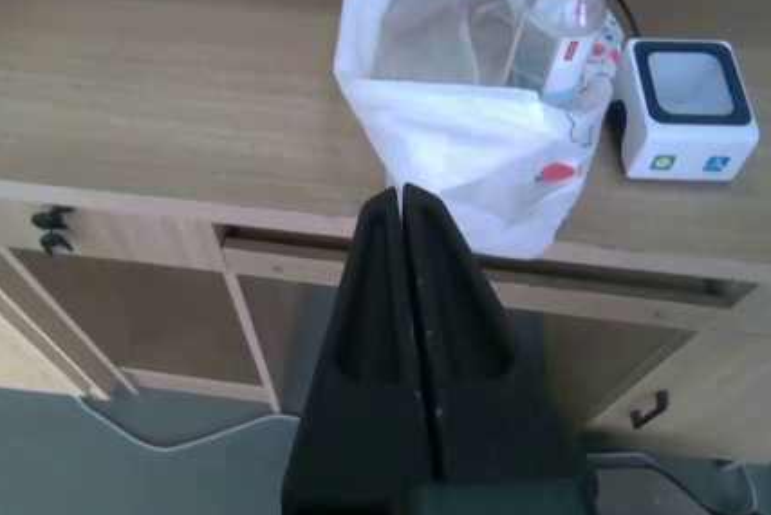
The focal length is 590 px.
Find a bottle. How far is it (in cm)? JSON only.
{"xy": [564, 15], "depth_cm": 39.4}
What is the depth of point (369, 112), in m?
0.453
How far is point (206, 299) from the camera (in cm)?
107.9
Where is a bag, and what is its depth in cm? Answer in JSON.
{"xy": [492, 149], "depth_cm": 42.5}
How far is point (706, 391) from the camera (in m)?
0.719
